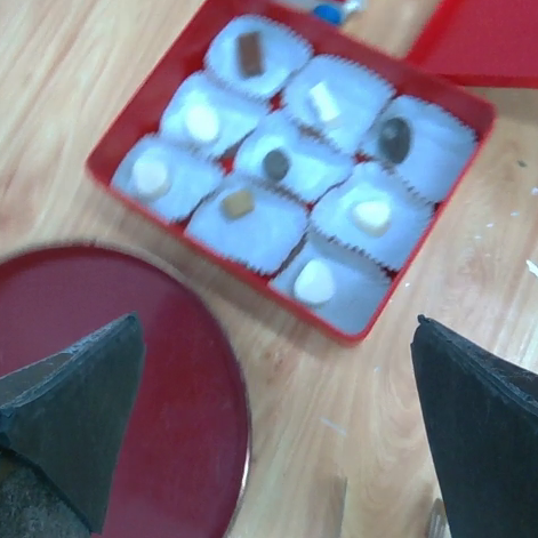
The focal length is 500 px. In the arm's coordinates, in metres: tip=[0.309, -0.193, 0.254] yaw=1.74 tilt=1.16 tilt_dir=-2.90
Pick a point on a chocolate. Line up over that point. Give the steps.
Chocolate: at (247, 41)
Where the gripper would land: (326, 371)
Error right in the image ≈ -0.063 m
Error up in the image ≈ 0.283 m
Image right, in the arm's axes = (cos(yaw), sin(yaw)) = (cos(1.74), sin(1.74)) = (-0.168, 0.986)
Image up, in the arm's axes = (-sin(yaw), cos(yaw)) = (-0.986, -0.168)
Move = error right * image right + error up * image up = -0.063 * (-0.168, 0.986) + 0.283 * (-0.986, -0.168) = (-0.268, -0.110) m
Target = tip + move = (0.309, -0.193) + (-0.268, -0.110) = (0.041, -0.303) m
Length of the move = sqrt((-0.268)^2 + (-0.110)^2) = 0.290 m
Lined up before moving (within 0.02 m)? 0.290 >= 0.02, so no
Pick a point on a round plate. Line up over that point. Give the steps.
Round plate: at (56, 291)
Where the gripper would land: (326, 371)
Error right in the image ≈ -0.226 m
Error up in the image ≈ 0.066 m
Image right, in the arm's axes = (cos(yaw), sin(yaw)) = (cos(1.74), sin(1.74)) = (-0.168, 0.986)
Image up, in the arm's axes = (-sin(yaw), cos(yaw)) = (-0.986, -0.168)
Move = error right * image right + error up * image up = -0.226 * (-0.168, 0.986) + 0.066 * (-0.986, -0.168) = (-0.027, -0.234) m
Target = tip + move = (0.309, -0.193) + (-0.027, -0.234) = (0.282, -0.427) m
Length of the move = sqrt((-0.027)^2 + (-0.234)^2) = 0.236 m
Lined up before moving (within 0.02 m)? 0.236 >= 0.02, so no
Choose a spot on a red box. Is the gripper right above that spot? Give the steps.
Red box: at (459, 101)
Where the gripper would land: (326, 371)
Error right in the image ≈ 0.106 m
Error up in the image ≈ 0.196 m
Image right, in the arm's axes = (cos(yaw), sin(yaw)) = (cos(1.74), sin(1.74)) = (-0.168, 0.986)
Image up, in the arm's axes = (-sin(yaw), cos(yaw)) = (-0.986, -0.168)
Move = error right * image right + error up * image up = 0.106 * (-0.168, 0.986) + 0.196 * (-0.986, -0.168) = (-0.211, 0.072) m
Target = tip + move = (0.309, -0.193) + (-0.211, 0.072) = (0.098, -0.121) m
Length of the move = sqrt((-0.211)^2 + 0.072^2) = 0.223 m
Lined up (within 0.02 m)? 0.223 >= 0.02, so no
